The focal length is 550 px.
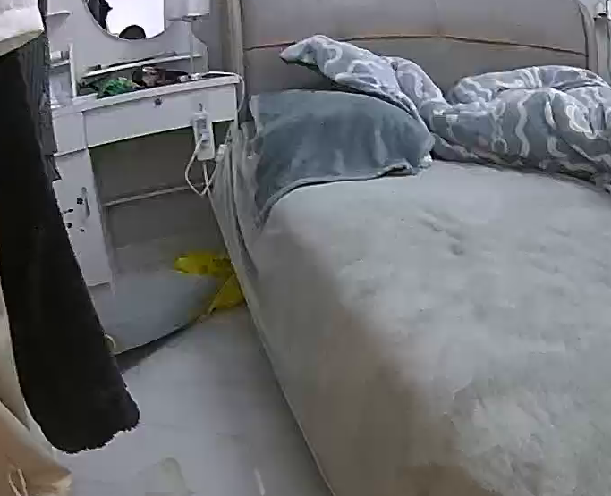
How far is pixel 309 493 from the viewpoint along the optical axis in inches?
34.79

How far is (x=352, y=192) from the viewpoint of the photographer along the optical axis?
1037 millimetres

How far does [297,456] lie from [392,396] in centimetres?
54.2

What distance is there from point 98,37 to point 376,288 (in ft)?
5.268

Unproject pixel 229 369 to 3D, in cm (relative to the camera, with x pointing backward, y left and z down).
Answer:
(-131.2, 18.9, 28.8)

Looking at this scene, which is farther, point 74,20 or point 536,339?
point 74,20

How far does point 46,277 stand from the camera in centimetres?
57.4

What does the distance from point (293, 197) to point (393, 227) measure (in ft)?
1.051

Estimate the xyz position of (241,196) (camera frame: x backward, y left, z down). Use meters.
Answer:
(-1.396, 0.165, -0.135)

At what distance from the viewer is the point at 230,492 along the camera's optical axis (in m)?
0.907

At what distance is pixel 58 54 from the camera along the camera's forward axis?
5.533 feet

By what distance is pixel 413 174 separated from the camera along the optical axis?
117.3cm

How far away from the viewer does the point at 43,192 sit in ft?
1.847

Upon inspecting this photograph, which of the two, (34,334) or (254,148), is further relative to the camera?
(254,148)

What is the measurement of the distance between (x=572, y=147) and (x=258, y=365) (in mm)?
889

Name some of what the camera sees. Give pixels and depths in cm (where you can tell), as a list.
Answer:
- white dressing table (139,127): 163.5 cm
- grey bed (552,366): 43.1 cm
- crumpled clear wrapper (160,487)

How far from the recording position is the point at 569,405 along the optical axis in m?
0.377

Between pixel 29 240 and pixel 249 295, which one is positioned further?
pixel 249 295
